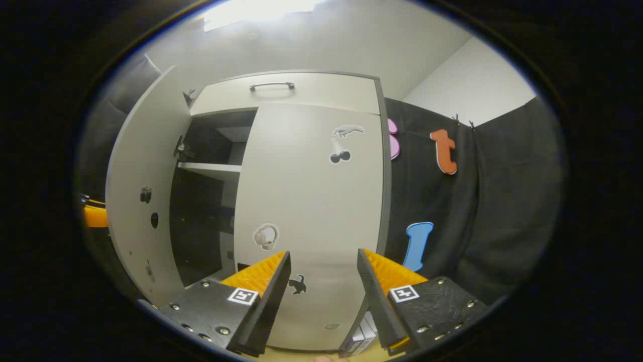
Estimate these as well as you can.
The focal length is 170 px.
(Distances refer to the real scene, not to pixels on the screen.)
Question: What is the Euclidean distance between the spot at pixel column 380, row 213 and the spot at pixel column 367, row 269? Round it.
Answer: Roughly 18 centimetres in a straight line.

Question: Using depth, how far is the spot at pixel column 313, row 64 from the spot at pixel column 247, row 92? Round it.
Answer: Around 158 centimetres, point to point.

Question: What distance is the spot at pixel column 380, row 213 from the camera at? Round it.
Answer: The camera is 27 centimetres from the spot at pixel column 380, row 213.

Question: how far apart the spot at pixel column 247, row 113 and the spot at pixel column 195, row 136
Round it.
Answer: I get 21 centimetres.

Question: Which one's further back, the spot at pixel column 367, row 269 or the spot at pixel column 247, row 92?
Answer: The spot at pixel column 247, row 92, I'd say.

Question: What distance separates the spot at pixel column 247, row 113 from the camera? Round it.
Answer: Its depth is about 33 centimetres.

